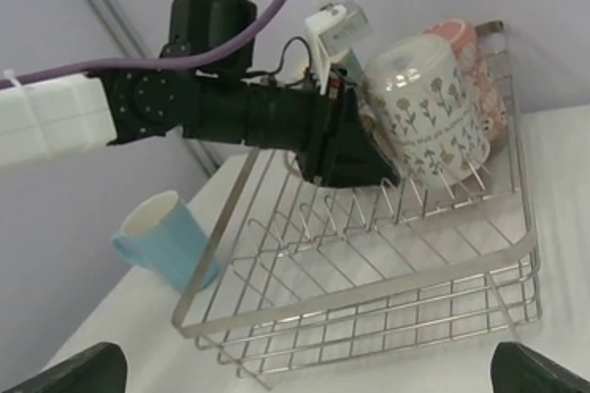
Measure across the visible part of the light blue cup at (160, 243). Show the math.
Actual size ≈ 9.2 cm
Endpoints: (144, 268), (186, 206)
Size in the image = √((186 - 144)² + (268 - 206)²) = 75 px
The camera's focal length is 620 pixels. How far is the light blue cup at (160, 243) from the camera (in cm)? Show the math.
Depth = focal length · actual size / size in the image = 620 · 9.2 / 75 = 76.1 cm
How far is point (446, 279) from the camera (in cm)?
42.2
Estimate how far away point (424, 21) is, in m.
0.720
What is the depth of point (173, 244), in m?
0.731
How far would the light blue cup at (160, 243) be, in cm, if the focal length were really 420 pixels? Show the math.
Depth = focal length · actual size / size in the image = 420 · 9.2 / 75 = 51.5 cm
